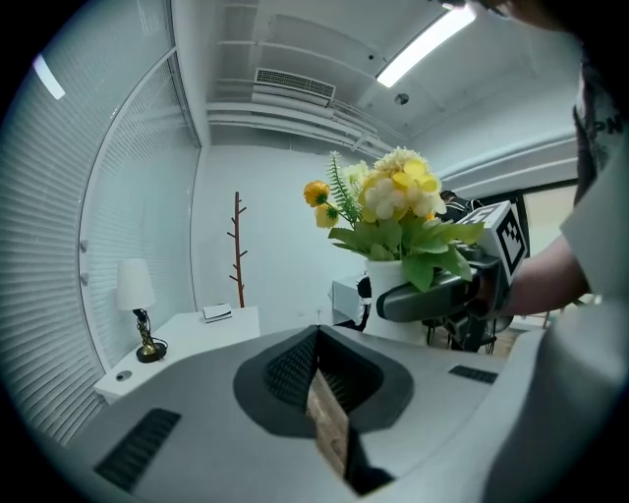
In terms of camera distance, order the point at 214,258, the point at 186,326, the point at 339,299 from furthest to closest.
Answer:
the point at 339,299 → the point at 214,258 → the point at 186,326

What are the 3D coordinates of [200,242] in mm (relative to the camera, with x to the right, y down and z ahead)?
(-1260, -98, 1359)

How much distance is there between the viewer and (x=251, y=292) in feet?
5.082

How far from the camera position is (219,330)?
60.4 centimetres

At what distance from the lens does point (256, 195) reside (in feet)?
5.271

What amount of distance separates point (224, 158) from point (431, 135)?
9.918 ft

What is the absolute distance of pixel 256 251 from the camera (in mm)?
1592

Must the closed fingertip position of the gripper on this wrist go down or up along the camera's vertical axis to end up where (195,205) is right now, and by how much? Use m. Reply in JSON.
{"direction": "up", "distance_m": 0.517}

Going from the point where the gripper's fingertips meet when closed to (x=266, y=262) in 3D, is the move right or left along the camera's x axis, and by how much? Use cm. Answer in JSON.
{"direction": "left", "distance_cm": 57.5}

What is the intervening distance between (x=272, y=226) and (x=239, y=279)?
0.740 metres

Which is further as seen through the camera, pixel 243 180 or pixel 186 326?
pixel 243 180

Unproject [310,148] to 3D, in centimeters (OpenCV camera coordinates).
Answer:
(-9.6, -148.0, 188.8)

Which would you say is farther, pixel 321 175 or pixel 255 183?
pixel 321 175

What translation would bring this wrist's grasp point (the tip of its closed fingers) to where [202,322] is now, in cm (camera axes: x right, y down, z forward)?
(-64.6, 34.9, 55.5)

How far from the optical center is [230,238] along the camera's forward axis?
58.69 inches

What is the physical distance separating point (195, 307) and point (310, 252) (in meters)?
1.386

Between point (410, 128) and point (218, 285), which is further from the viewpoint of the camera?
point (410, 128)

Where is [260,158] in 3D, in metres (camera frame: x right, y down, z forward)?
(-0.705, -1.174, 1.633)

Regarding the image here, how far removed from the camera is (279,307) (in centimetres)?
165.8

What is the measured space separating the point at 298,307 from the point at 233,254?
3.191 feet

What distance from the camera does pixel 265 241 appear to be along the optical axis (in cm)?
163.6

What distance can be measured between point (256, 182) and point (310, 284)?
141.3 cm

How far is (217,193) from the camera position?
1.441 m

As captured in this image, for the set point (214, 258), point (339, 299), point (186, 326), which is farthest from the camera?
point (339, 299)

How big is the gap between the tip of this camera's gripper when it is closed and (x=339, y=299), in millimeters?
1760

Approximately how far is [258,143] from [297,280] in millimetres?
1843

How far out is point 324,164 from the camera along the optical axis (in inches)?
77.15
